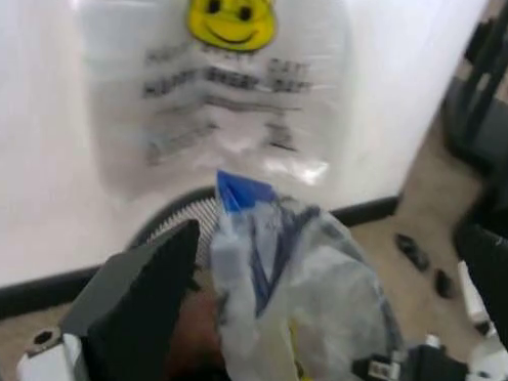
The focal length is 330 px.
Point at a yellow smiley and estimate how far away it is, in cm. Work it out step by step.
Pixel: (230, 14)
Edges: (187, 17), (274, 17)
Span in the image = 274 - 187 = 87 px
Actual span ≈ 9.6 cm
Depth = focal length × actual span / span in the image = 330 × 9.6 / 87 = 36.4 cm
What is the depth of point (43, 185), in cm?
40.8
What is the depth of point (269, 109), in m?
0.446
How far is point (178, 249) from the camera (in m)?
0.108
